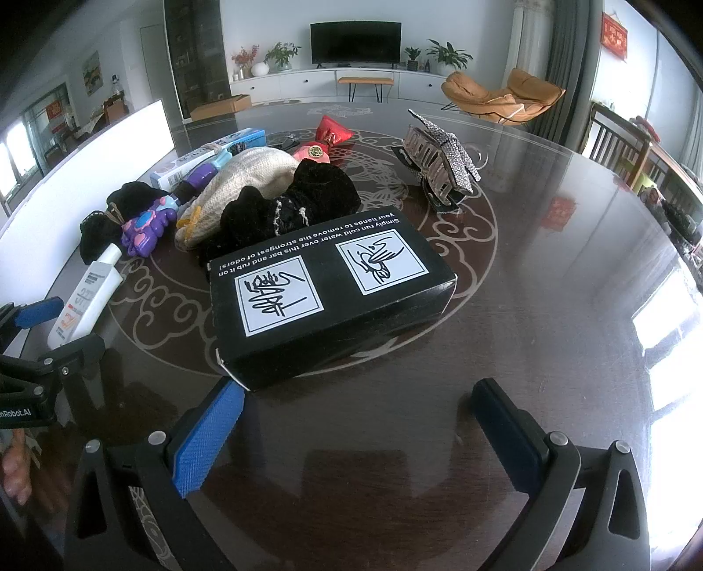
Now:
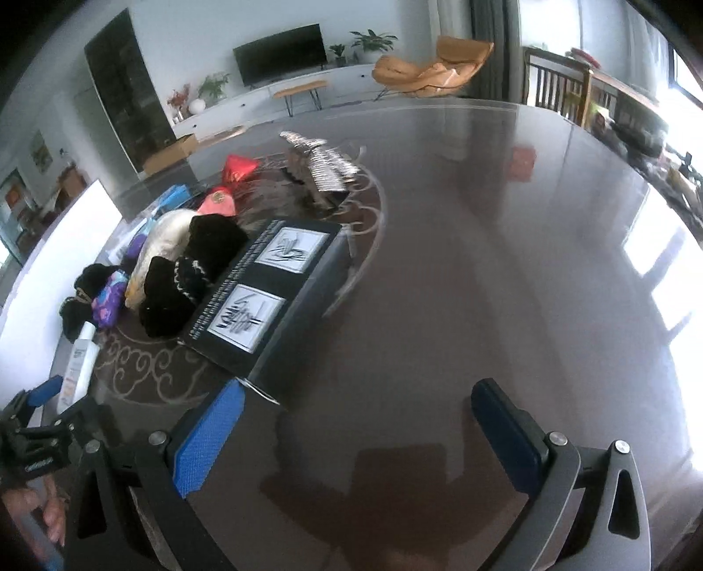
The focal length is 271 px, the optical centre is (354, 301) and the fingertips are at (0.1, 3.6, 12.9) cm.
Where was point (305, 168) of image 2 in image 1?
[431, 156]
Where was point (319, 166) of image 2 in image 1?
[456, 159]
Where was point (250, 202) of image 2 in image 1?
[347, 169]
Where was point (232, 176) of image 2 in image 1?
[330, 136]
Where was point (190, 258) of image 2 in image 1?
[295, 202]
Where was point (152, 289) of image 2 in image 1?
[237, 223]
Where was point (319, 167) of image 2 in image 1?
[455, 160]
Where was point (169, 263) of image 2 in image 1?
[263, 200]
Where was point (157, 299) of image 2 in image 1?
[240, 238]
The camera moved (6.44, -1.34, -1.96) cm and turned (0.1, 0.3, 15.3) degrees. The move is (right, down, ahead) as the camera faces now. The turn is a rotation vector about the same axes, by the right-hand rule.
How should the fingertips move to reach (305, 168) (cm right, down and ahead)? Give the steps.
Same point in image 1: (431, 156)
Lens distortion: too large to triangulate
Depth: about 19.5 cm
Right of the camera: about -3.9 cm
Down from the camera: about -10.6 cm
From the fingertips = (right, down, depth) - fingertips = (-3.9, -10.6, 19.5) - (0.1, 3.6, 12.9) = (-4.0, -14.2, 6.6) cm
Between the fingers? no
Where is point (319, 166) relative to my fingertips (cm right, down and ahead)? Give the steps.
Same point in image 1: (456, 159)
Lens distortion: too large to triangulate
Depth: about 18.9 cm
Right of the camera: about -2.7 cm
Down from the camera: about -10.4 cm
From the fingertips = (right, down, depth) - fingertips = (-2.7, -10.4, 18.9) - (0.1, 3.6, 12.9) = (-2.8, -14.0, 6.0) cm
Between the fingers? no
